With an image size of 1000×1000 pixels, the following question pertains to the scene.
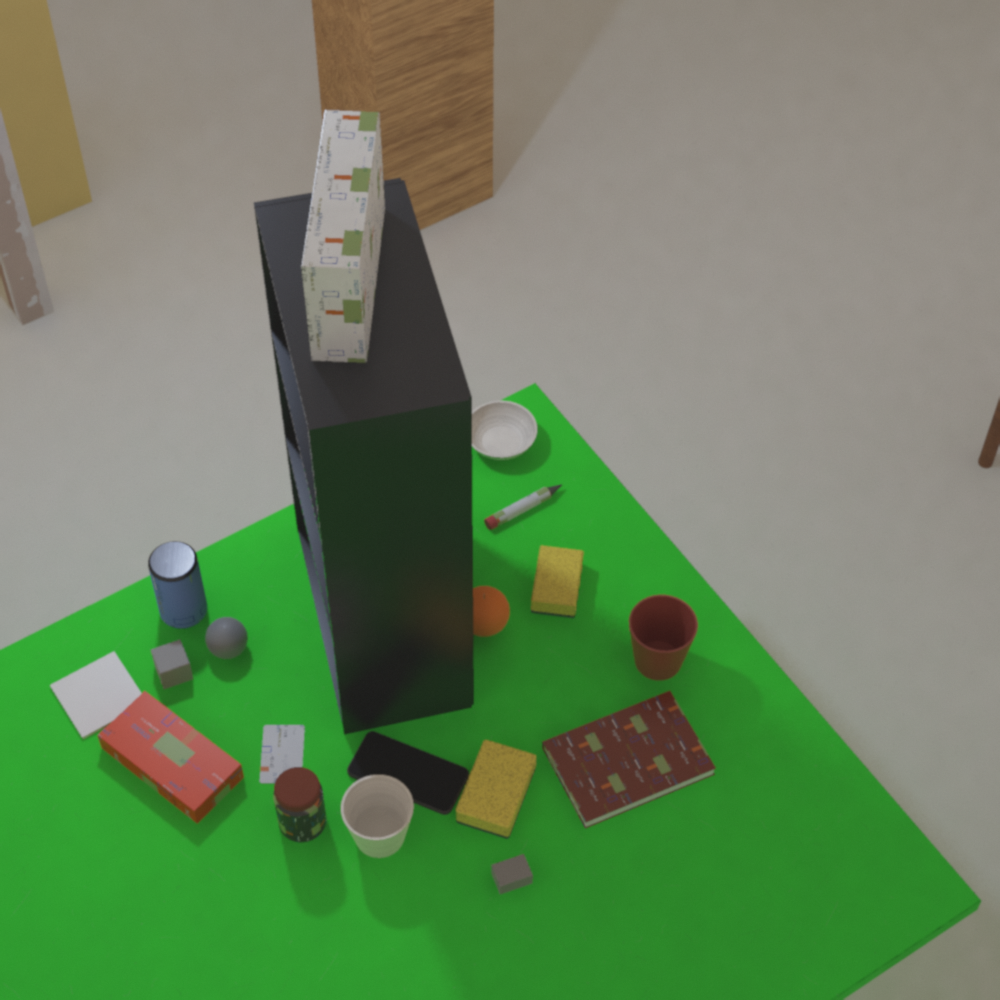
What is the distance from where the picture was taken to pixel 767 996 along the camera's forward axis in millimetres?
2320

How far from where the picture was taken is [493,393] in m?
3.70

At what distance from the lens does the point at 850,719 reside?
3.28 meters

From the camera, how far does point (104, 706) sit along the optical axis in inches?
100.31

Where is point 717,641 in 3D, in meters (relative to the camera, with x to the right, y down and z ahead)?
(0.297, 0.194, 2.622)

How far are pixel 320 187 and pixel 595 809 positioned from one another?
897 millimetres

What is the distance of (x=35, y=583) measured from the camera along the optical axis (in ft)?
11.26

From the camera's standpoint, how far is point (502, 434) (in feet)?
9.28

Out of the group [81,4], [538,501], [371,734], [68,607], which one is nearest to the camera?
[371,734]

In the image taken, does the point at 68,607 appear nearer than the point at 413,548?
No

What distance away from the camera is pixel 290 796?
2.37 metres

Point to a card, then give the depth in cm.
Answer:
[280, 750], 251.6 cm

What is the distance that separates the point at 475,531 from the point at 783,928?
715 mm

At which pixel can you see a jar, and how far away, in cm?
[299,804], 236.1 cm

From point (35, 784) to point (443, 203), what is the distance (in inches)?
71.62

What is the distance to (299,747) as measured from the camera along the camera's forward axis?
2518 mm

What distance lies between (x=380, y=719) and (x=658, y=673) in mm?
376

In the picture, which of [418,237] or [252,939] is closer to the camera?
[418,237]

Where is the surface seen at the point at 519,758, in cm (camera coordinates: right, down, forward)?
(2.5, 33.3, 247.3)
